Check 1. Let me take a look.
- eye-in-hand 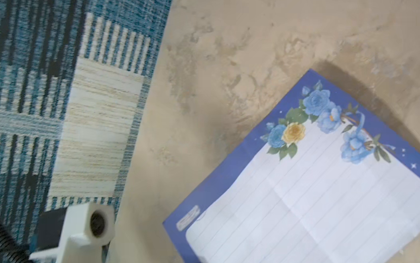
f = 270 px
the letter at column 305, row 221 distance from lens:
7 in
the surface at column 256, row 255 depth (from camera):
8 in
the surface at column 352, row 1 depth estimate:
8 in
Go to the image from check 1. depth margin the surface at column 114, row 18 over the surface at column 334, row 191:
14 in
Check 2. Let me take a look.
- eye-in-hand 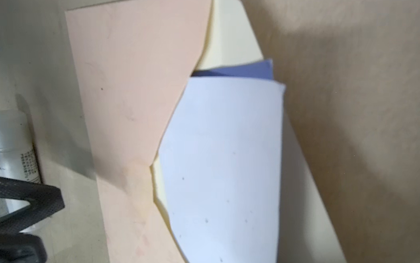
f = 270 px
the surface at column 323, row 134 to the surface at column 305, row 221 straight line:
1 in
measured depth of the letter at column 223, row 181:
4 in
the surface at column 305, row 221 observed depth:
3 in
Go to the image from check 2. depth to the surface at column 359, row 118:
3 in
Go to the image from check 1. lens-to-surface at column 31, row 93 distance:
20 in
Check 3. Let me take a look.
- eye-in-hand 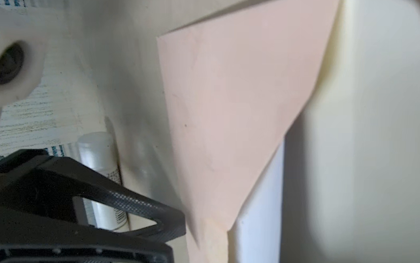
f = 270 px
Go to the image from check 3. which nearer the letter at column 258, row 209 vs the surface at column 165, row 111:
The letter at column 258, row 209
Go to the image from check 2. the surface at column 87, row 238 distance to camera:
9 in
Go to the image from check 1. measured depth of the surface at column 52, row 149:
22 in
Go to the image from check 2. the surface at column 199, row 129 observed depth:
4 in
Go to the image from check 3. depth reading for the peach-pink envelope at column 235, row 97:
4 in
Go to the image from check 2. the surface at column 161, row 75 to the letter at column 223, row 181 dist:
2 in
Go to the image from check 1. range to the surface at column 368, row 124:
7 in
